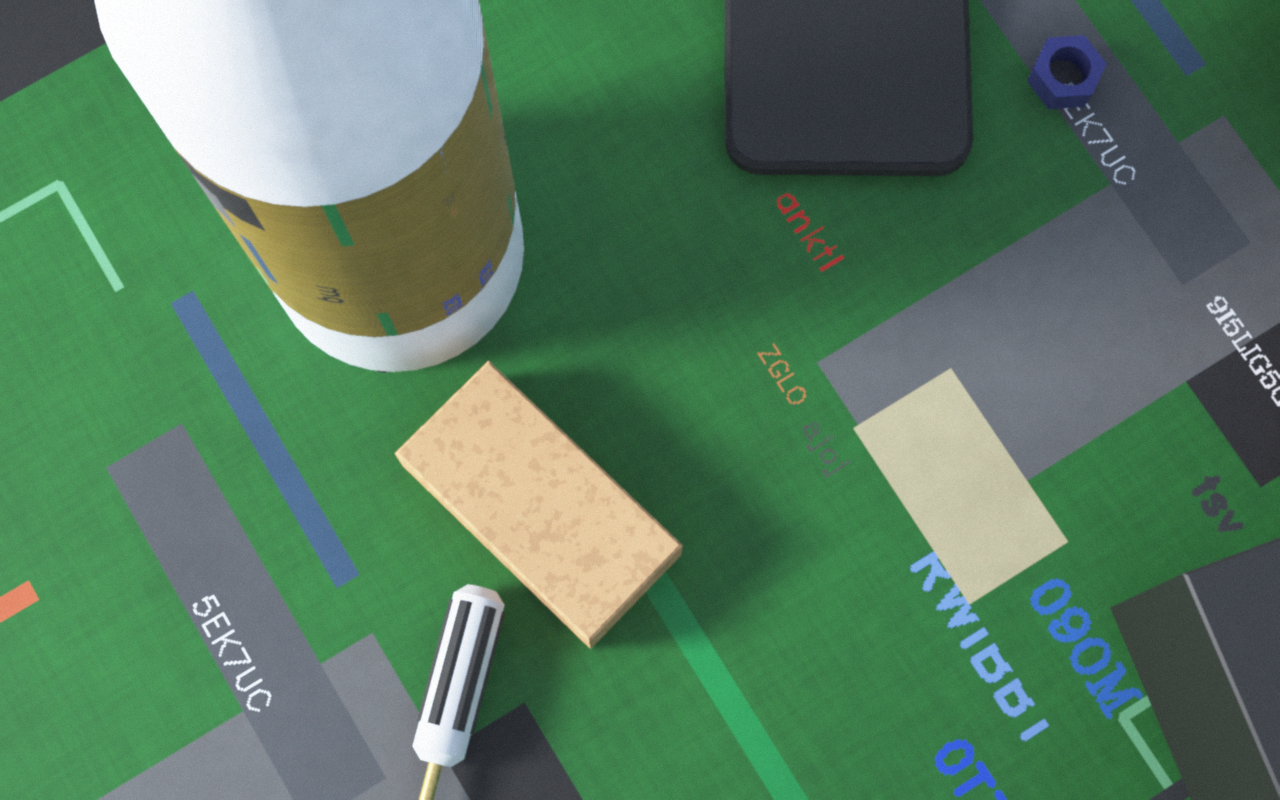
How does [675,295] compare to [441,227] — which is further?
[675,295]

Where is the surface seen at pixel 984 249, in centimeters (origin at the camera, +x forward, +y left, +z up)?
(55.8, -10.3, 4.5)

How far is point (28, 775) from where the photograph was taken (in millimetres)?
522

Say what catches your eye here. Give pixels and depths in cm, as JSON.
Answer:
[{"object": "nut", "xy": [1075, 55], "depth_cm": 56.6}]

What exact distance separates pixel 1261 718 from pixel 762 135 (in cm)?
22.1

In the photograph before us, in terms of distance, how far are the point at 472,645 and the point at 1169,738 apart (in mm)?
197

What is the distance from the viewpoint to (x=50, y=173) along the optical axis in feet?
1.845

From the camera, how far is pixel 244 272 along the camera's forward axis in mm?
556

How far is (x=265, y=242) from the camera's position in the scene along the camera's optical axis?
1.440ft

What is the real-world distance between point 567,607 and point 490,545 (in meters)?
0.028

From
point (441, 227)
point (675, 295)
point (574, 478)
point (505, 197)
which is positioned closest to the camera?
point (441, 227)

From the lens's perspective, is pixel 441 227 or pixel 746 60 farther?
pixel 746 60

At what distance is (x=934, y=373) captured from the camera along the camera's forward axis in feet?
1.801

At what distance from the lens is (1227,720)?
467 millimetres

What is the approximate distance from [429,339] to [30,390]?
12.4 cm

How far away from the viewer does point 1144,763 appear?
0.524 m

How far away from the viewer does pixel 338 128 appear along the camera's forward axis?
1.202 ft

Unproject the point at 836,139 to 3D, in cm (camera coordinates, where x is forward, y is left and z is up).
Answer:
(55.7, -5.9, 7.8)
